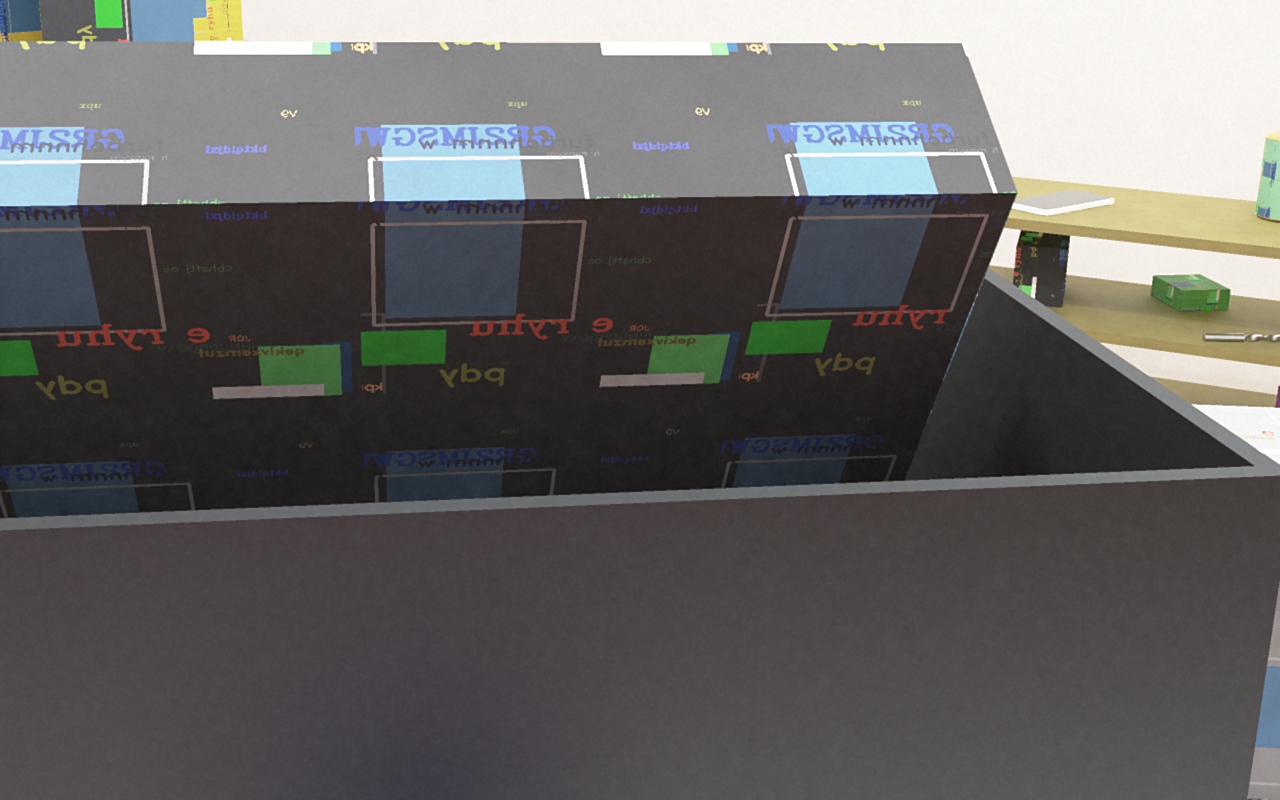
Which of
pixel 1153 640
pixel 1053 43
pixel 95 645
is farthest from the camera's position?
pixel 1053 43

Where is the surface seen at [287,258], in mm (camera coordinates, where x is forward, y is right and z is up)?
(422, -86, 35)

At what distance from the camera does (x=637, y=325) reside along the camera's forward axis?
0.459m

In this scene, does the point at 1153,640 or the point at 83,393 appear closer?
the point at 1153,640

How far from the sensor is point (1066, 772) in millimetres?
392

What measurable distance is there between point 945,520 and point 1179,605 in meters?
0.061

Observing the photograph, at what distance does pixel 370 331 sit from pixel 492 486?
0.262 ft

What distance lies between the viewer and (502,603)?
35.6 centimetres

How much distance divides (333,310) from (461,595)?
4.50 inches

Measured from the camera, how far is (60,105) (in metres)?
0.419

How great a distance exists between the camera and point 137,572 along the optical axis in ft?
1.117

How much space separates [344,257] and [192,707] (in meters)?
0.123

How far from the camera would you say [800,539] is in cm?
36.3

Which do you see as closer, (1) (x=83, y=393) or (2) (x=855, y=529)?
(2) (x=855, y=529)

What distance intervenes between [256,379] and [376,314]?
4.0 cm

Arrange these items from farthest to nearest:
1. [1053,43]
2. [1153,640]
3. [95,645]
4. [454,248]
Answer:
[1053,43] > [454,248] > [1153,640] > [95,645]

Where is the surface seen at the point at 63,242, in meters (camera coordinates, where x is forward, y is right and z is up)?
(0.408, -0.136, 0.037)

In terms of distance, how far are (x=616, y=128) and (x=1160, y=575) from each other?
0.171 metres

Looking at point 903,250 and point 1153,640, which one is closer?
point 1153,640

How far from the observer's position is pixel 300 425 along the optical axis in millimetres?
475

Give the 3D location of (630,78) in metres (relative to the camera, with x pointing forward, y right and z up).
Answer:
(0.448, -0.002, 0.083)

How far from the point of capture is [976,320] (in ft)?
1.802

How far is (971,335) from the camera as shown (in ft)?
1.818
